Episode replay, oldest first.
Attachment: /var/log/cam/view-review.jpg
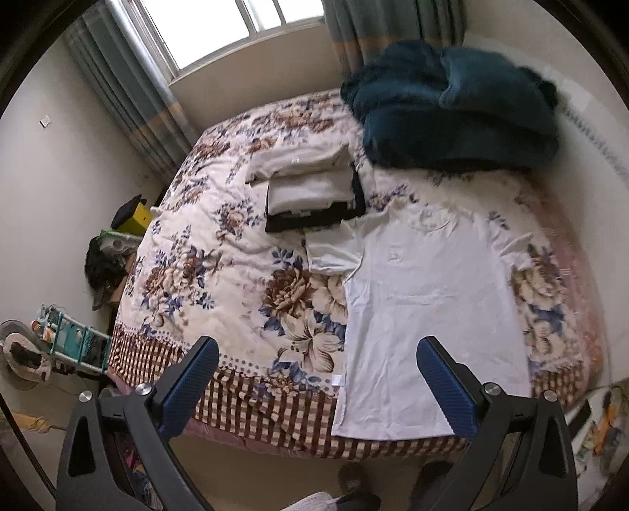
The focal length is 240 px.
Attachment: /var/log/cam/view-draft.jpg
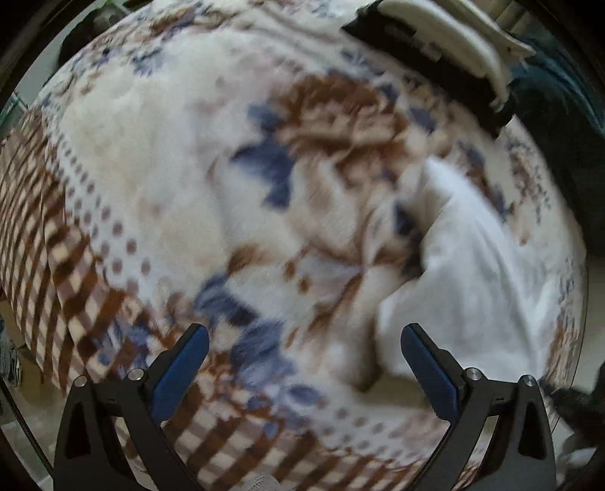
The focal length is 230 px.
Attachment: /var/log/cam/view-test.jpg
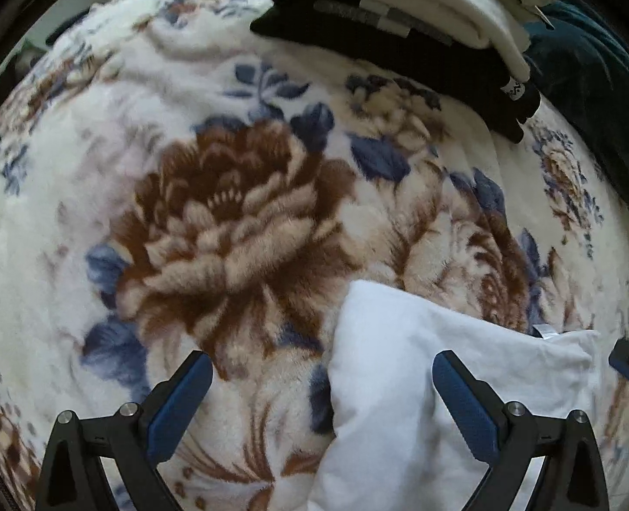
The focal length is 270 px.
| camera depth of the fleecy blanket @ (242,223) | 14 centimeters |
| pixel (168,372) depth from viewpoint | 11 centimeters |
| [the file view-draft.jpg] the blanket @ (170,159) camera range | 16 centimeters |
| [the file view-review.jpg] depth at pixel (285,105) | 144 centimeters |
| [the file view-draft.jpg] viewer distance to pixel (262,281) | 15 centimeters |
